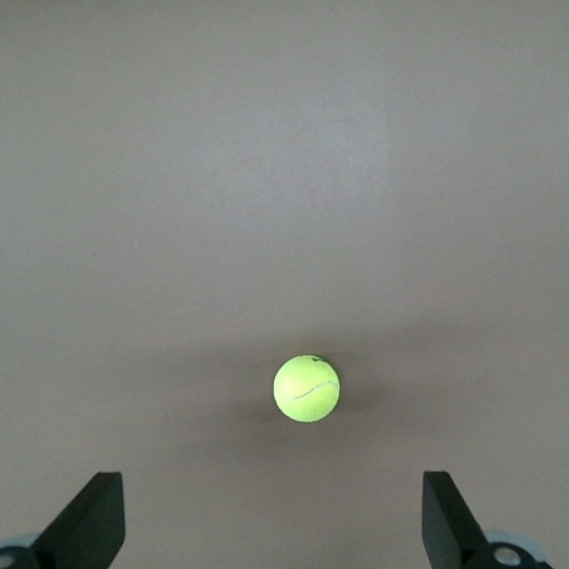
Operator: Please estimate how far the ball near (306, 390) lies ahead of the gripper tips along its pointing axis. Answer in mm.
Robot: 358 mm
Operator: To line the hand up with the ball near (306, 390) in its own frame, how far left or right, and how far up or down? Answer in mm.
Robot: 9 mm to the right, 73 mm down
